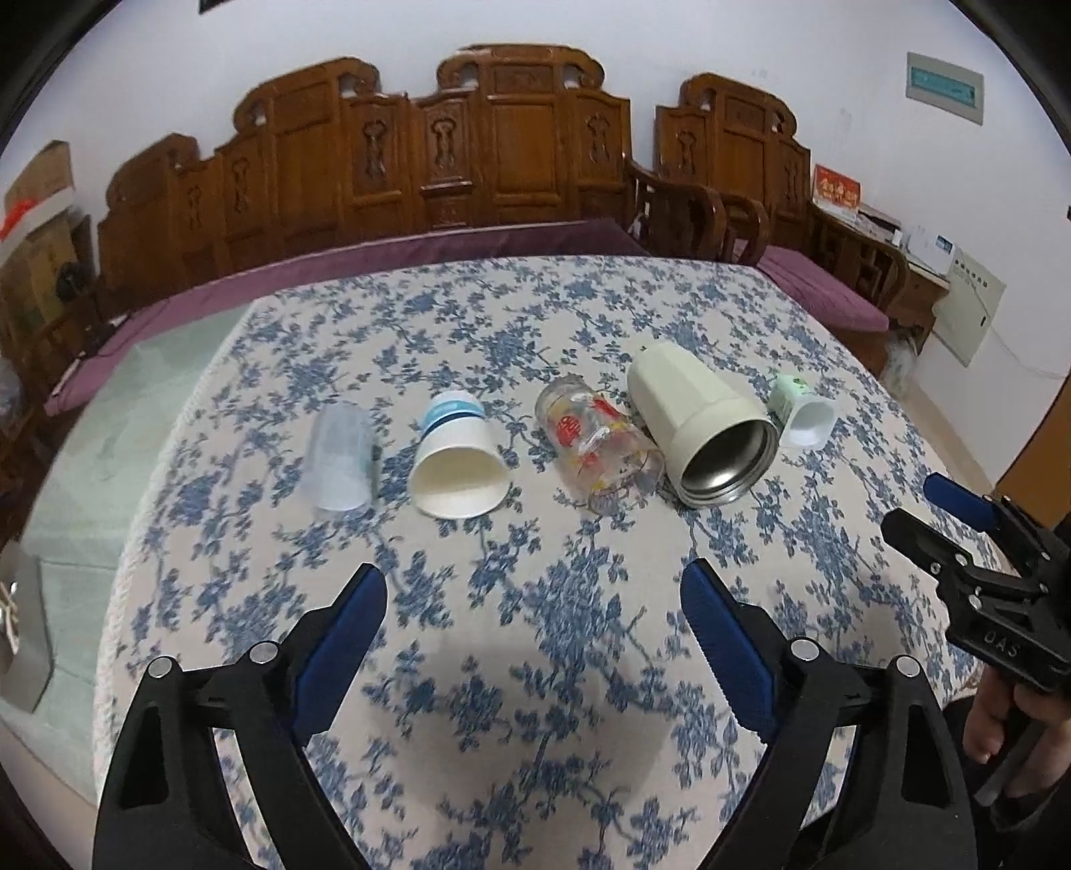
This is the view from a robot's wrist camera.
Is this statement true or false: the white paper cup @ (459, 455) is not to the left of the cream steel-lined tumbler? Format: JSON

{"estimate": "false"}

If I tell a helper to swap the cream steel-lined tumbler with the white paper cup @ (459, 455), in which direction would they carry the white paper cup @ (459, 455) across the image, right or left? Format: JSON

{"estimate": "right"}

